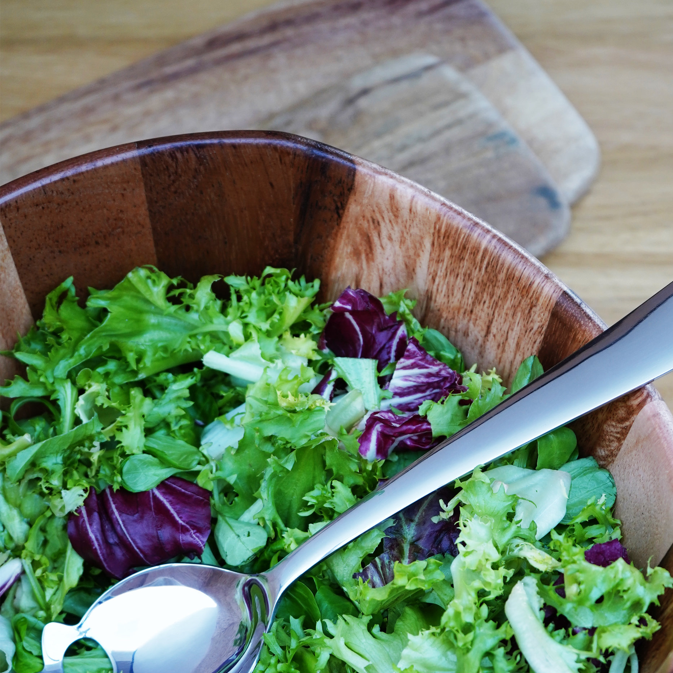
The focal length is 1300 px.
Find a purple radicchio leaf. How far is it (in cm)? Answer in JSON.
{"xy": [140, 526], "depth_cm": 38.3}
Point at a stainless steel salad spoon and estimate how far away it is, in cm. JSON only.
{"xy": [236, 614], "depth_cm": 37.5}
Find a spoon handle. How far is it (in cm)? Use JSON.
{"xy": [574, 387], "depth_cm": 35.2}
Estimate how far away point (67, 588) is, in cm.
38.4
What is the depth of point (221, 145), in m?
0.400
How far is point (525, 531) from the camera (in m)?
0.346
